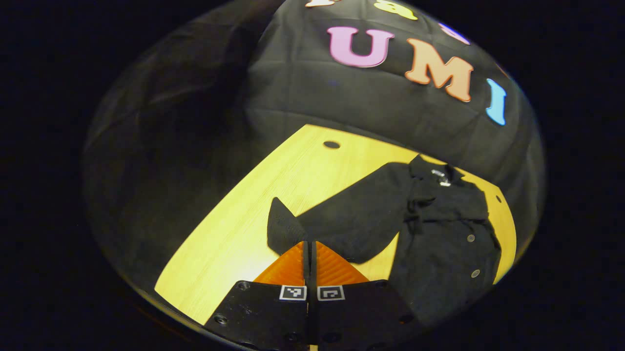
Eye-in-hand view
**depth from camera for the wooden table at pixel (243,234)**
18.9 cm

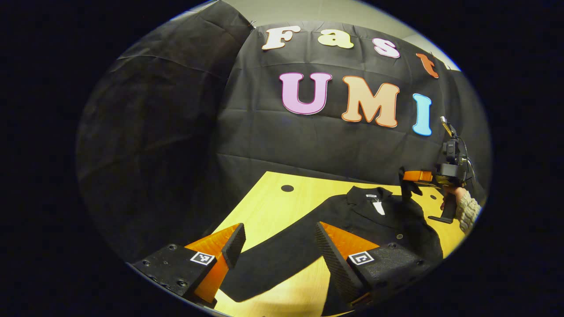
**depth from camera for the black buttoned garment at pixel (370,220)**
32.4 cm

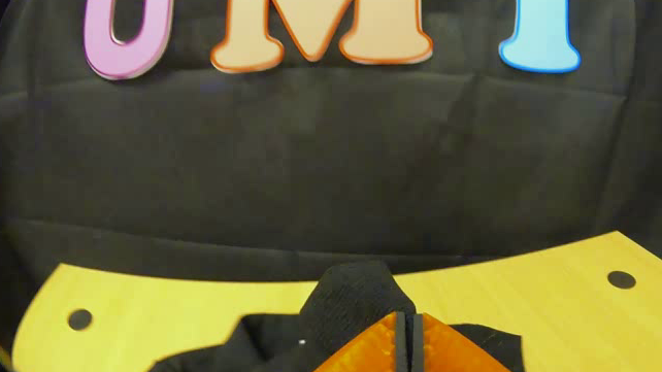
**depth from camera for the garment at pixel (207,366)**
27.6 cm

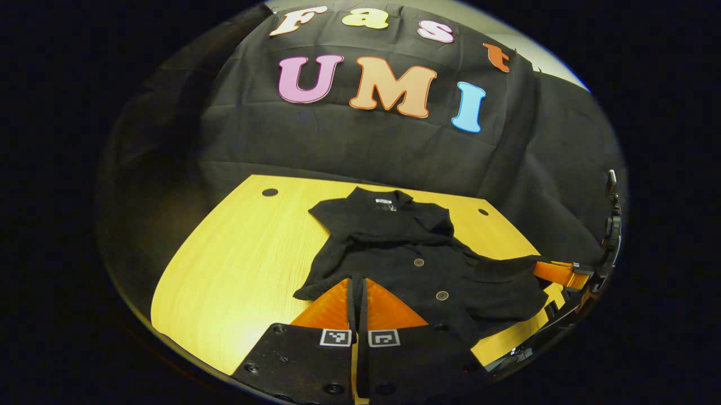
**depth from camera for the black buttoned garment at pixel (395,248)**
34.5 cm

